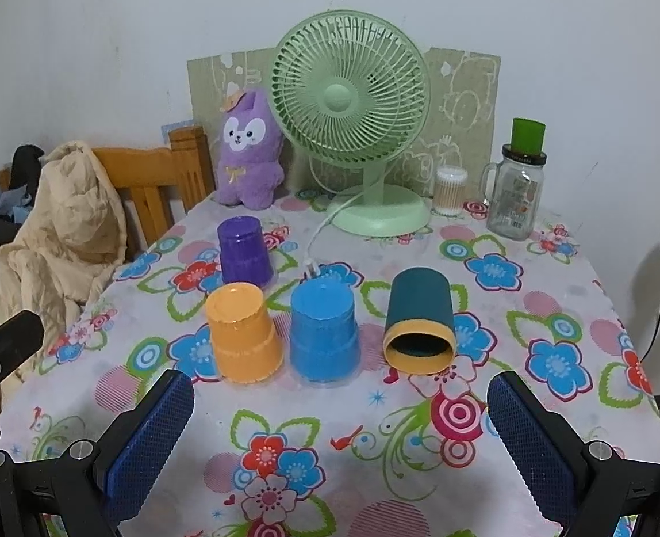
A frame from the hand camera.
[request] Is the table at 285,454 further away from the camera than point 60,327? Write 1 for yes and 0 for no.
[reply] 0
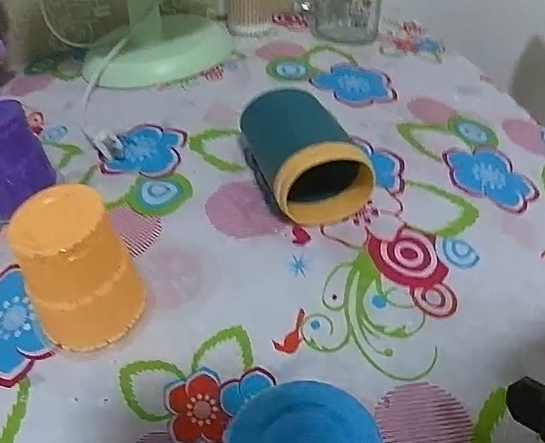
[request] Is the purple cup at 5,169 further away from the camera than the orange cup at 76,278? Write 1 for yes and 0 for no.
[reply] 1
